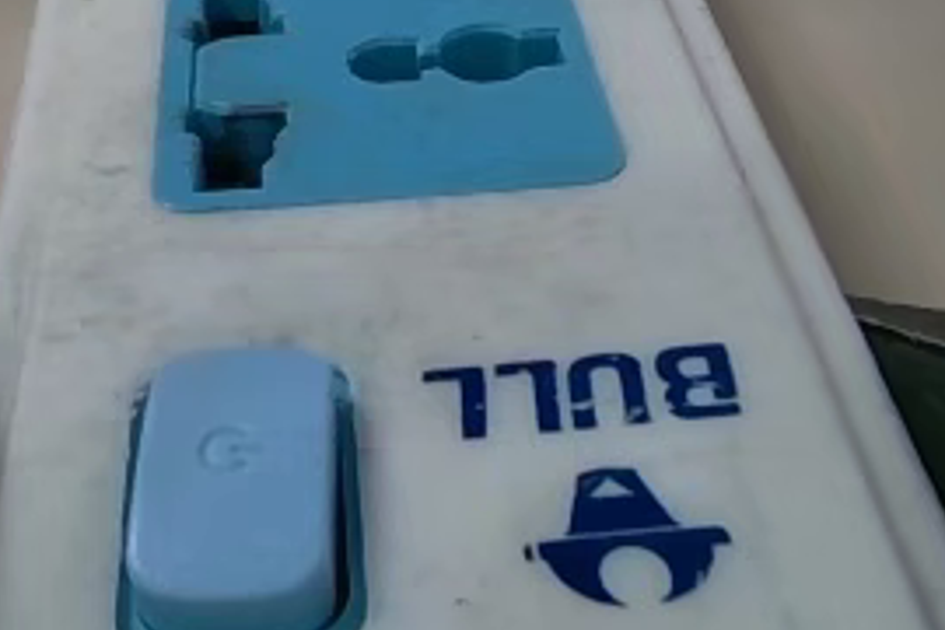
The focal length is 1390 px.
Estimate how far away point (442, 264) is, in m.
0.084
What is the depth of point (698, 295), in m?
0.080
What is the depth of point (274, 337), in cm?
8.0
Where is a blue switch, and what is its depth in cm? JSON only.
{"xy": [246, 425], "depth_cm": 7.3}
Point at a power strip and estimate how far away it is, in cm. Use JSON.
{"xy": [439, 502], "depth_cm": 7.1}
